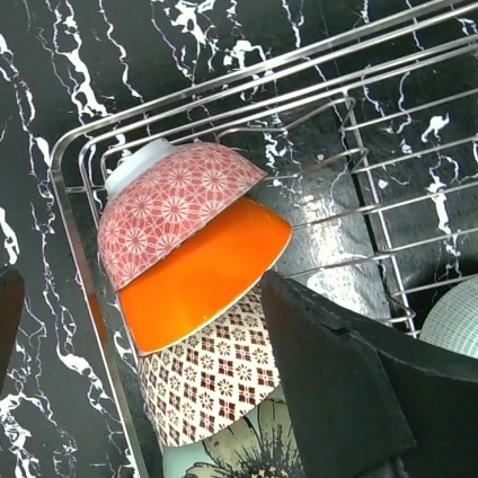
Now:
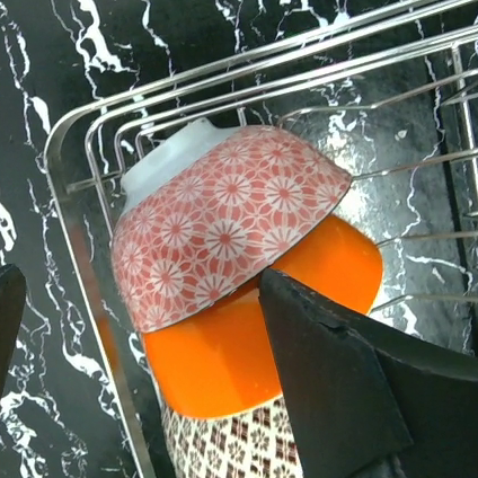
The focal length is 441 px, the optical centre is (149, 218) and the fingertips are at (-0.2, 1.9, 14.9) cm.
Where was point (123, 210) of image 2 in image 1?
[106, 204]
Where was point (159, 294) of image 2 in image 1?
[131, 254]
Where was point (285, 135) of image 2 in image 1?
[220, 147]
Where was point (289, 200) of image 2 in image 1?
[218, 184]
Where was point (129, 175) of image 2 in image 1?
[110, 178]
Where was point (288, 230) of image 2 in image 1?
[216, 202]
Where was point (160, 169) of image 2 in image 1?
[132, 171]
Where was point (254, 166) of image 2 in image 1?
[194, 163]
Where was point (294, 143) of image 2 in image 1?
[225, 151]
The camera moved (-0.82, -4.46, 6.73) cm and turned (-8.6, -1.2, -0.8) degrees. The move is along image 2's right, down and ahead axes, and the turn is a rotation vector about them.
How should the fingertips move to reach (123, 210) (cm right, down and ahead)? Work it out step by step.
Same point in image 1: (106, 204)
Lens distortion: small
With the camera's turn undone = (106, 204) rotated by (8.6, 1.2, 0.8) degrees = (115, 136)
Shift in y = 136 - 210 = -74 px
Pixels from centre = 136 - 218 = -82 px
Depth = (focal length * move down - pixels from centre * move ahead) / shift = (441 * (-4.46) - (-82) * 6.73) / (-74) = (-1966.86 - (-551.86)) / (-74) = -1415 / (-74) = 19.1 cm
Right of the camera = (x - centre x) * depth / focal length = (123 - 149) * 19.1 / 441 = -1.1 cm
Down from the camera = (y - centre y) * depth / focal length = (210 - 218) * 19.1 / 441 = -0.3 cm
From the fingertips = (right, down, depth) - fingertips = (-1.1, -0.3, 19.1) - (-0.2, 1.9, 14.9) = (-0.9, -2.2, 4.2) cm
Is that point where the fingertips would close? no
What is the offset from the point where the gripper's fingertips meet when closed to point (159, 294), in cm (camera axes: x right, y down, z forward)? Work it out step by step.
Same point in image 1: (131, 254)
Lens distortion: small
With the camera's turn undone = (131, 254) rotated by (8.6, 1.2, 0.8) degrees = (140, 187)
Shift in y = 187 - 294 = -107 px
Pixels from centre = 187 - 218 = -31 px
Depth = (focal length * move down - pixels from centre * move ahead) / shift = (441 * (-4.46) - (-31) * 6.73) / (-107) = (-1966.86 - (-208.63)) / (-107) = -1758.23 / (-107) = 16.4 cm
Right of the camera = (x - centre x) * depth / focal length = (159 - 149) * 16.4 / 441 = 0.4 cm
Down from the camera = (y - centre y) * depth / focal length = (294 - 218) * 16.4 / 441 = 2.8 cm
From the fingertips = (right, down, depth) - fingertips = (0.4, 2.8, 16.4) - (-0.2, 1.9, 14.9) = (0.6, 0.9, 1.5) cm
Is that point where the fingertips would close? maybe
